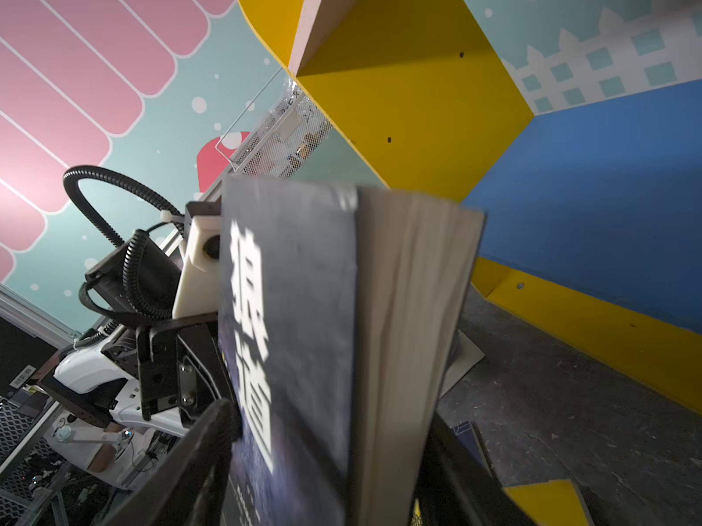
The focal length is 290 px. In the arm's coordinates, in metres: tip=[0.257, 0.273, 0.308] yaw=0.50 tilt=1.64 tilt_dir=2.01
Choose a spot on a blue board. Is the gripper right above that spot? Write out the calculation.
Blue board: at (613, 196)
Going straight down, the gripper lands: below the picture
Gap right in the picture ~ 0.196 m
Gap up in the picture ~ 0.163 m
Picture right, in the arm's axes = (cos(yaw), sin(yaw)) = (cos(0.50), sin(0.50)) = (0.878, 0.479)
Picture up, in the arm's axes = (-sin(yaw), cos(yaw)) = (-0.479, 0.878)
Move = gap right * picture right + gap up * picture up = 0.196 * (0.878, 0.479) + 0.163 * (-0.479, 0.878) = (0.094, 0.237) m
Target = tip + move = (0.257, 0.273) + (0.094, 0.237) = (0.351, 0.510) m
Distance to move = sqrt(0.094**2 + 0.237**2) = 0.255 m
Lined up (within 0.02 m)? 0.255 >= 0.02, so no
